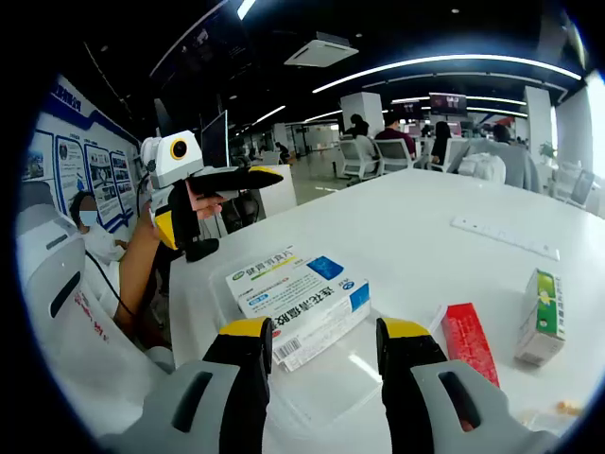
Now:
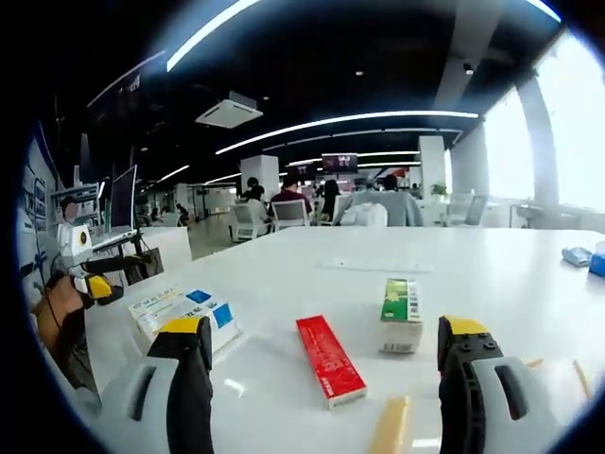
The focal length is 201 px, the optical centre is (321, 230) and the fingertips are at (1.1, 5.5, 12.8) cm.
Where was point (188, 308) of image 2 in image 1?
[313, 288]
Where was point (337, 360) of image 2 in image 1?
[485, 371]
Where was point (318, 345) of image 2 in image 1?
[468, 348]
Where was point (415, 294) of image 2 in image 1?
[561, 299]
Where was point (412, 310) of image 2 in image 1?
[559, 322]
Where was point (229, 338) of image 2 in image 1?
[359, 320]
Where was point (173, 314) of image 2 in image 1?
[291, 295]
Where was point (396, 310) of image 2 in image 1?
[548, 319]
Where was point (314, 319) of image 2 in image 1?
[464, 308]
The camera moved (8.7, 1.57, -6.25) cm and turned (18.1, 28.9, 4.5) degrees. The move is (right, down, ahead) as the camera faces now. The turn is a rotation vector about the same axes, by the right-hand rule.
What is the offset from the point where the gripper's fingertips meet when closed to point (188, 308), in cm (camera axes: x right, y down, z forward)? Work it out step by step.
Match in image 1: (313, 288)
Lens distortion: too large to triangulate
Depth by eye: about 21.0 cm
Right of the camera: about -17.9 cm
Down from the camera: about 10.5 cm
From the fingertips = (right, down, depth) - fingertips = (-17.9, 10.5, 21.0) - (1.1, 5.5, 12.8) = (-19.0, 5.0, 8.2) cm
Is that point where the fingertips would close? no
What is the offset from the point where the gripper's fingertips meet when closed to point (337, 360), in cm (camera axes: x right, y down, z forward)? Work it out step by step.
Match in image 1: (485, 371)
Lens distortion: too large to triangulate
Depth by eye: about 18.1 cm
Right of the camera: about 1.6 cm
Down from the camera: about 13.9 cm
From the fingertips = (right, down, depth) - fingertips = (1.6, 13.9, 18.1) - (1.1, 5.5, 12.8) = (0.5, 8.4, 5.3) cm
Is that point where the fingertips would close? no
